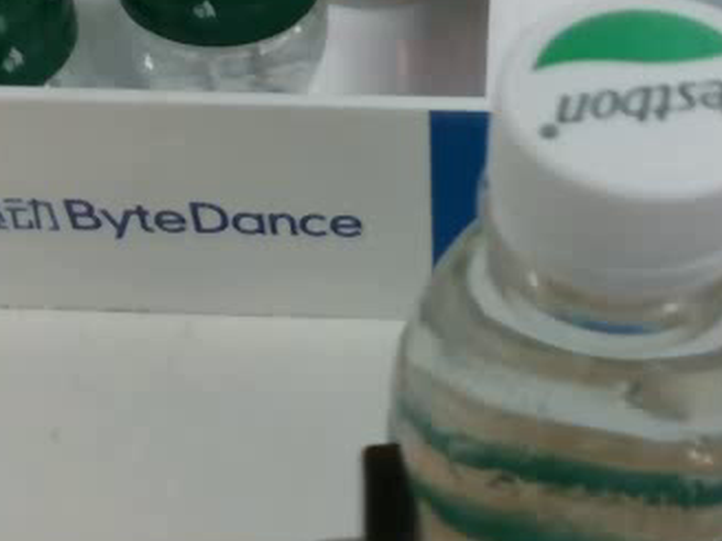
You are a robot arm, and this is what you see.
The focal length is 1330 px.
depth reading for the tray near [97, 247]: 0.346 metres
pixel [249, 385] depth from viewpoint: 0.346 metres
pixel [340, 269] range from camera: 0.338 metres
